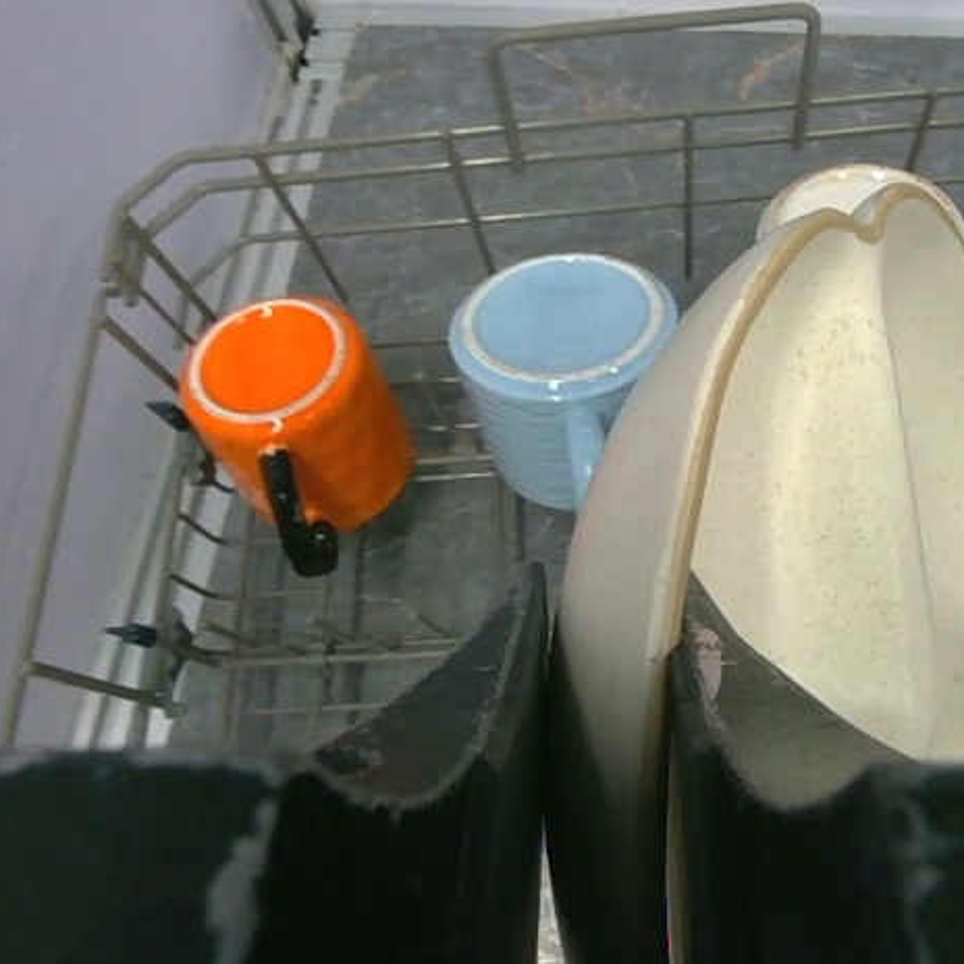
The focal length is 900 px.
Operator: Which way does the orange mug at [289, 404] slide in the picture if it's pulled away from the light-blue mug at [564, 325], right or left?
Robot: left
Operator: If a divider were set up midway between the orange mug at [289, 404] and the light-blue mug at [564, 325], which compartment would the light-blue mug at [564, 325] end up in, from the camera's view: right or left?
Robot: right
